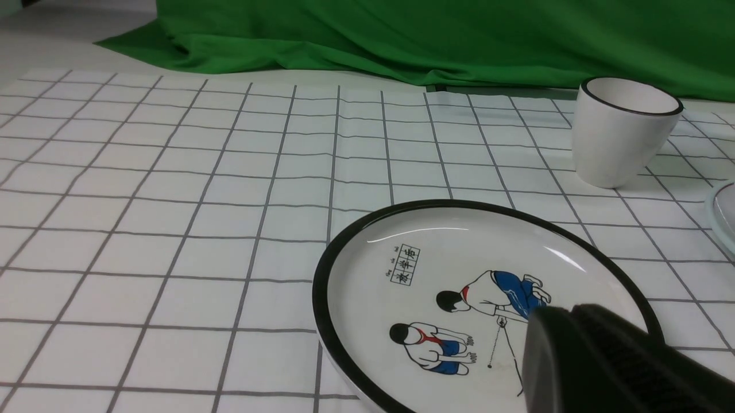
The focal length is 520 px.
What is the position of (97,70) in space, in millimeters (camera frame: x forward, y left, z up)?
(554, 289, 151)

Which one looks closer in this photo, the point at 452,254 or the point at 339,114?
the point at 452,254

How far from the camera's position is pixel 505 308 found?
0.992 ft

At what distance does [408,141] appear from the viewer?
0.480 m

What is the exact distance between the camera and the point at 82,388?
0.246 metres

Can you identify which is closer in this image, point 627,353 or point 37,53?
point 627,353

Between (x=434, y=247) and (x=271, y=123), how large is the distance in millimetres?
226

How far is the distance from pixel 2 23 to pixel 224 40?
32.1cm

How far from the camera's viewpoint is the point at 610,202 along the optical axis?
0.419 metres

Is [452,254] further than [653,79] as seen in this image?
No

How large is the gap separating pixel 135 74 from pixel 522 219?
1.423 ft

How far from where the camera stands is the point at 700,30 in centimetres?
59.4

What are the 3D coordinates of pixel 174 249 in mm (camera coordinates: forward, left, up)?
(332, 124, -23)

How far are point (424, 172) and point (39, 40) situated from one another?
501 millimetres

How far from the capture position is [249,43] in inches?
22.96

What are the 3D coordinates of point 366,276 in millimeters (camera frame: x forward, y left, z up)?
(313, 2, -39)

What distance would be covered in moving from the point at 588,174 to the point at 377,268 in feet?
0.732

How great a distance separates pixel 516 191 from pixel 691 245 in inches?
5.09

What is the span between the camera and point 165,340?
27.3cm

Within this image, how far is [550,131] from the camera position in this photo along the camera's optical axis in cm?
51.8

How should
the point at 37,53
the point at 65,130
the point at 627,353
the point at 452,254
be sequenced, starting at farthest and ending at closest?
1. the point at 37,53
2. the point at 65,130
3. the point at 452,254
4. the point at 627,353

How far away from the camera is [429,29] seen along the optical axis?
0.593m

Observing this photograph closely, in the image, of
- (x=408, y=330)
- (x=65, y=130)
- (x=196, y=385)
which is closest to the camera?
(x=196, y=385)
